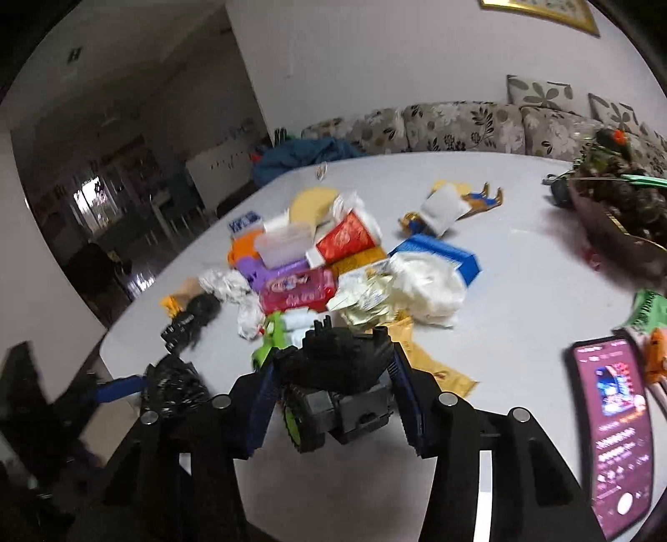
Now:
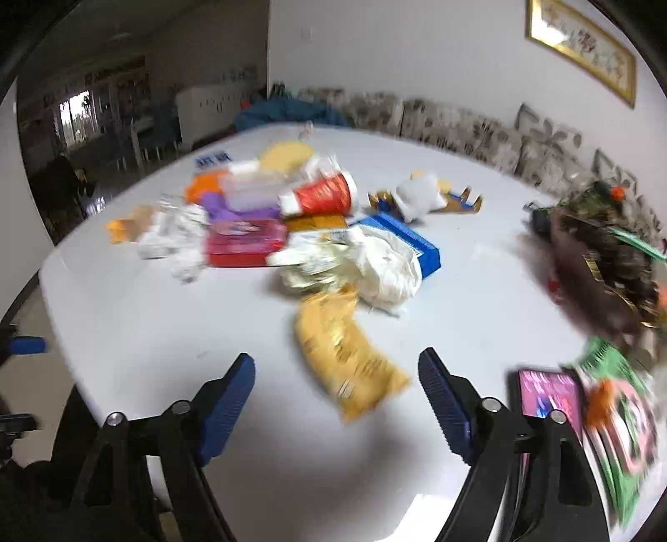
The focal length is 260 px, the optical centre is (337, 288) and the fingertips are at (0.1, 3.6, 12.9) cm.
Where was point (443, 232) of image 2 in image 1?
[475, 235]
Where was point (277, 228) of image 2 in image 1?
[324, 274]
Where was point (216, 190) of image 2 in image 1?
[252, 253]
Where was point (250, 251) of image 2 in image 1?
[307, 301]
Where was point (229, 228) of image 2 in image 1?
[281, 284]
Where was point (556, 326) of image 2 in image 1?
[599, 292]
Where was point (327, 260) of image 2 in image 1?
[377, 294]
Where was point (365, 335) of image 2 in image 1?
[427, 352]
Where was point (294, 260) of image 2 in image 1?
[350, 301]
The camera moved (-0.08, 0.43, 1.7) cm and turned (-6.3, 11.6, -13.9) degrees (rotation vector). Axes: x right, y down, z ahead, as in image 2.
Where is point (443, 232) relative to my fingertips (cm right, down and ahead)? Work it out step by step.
Match in image 1: (475, 235)
Lens distortion: too large to triangulate
Estimated depth ≈ 24.8 cm
Right of the camera ≈ 11.0 cm
Down from the camera ≈ -5.8 cm
Offset = (right, down, depth) − fingertips = (11.0, -5.8, 24.8) − (0.1, 3.6, 12.9) = (10.9, -9.4, 11.9) cm
If I closed now, would that point be between the fingertips? no
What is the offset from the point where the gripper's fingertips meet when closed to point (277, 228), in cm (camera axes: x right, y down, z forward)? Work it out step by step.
Match in image 1: (324, 274)
Lens distortion: small
With the camera's turn undone = (324, 274) rotated by (6.3, -11.6, 13.9) degrees = (277, 235)
Parallax in y = 235 − 228 = 7 px, too small to triangulate
Estimated depth ≈ 21.3 cm
Right of the camera ≈ -5.1 cm
Down from the camera ≈ -5.1 cm
Offset = (right, down, depth) − fingertips = (-5.1, -5.1, 21.3) − (0.1, 3.6, 12.9) = (-5.2, -8.7, 8.4) cm
If I closed now, would that point be between the fingertips? no
